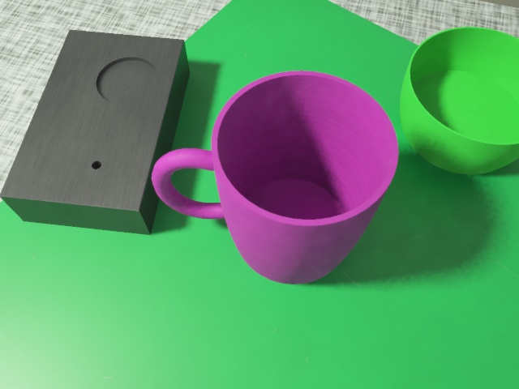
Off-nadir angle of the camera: 29°
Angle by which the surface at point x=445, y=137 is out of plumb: 1°
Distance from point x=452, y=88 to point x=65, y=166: 27cm
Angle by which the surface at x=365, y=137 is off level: 89°
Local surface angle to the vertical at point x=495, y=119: 90°
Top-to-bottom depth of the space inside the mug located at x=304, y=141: 9cm
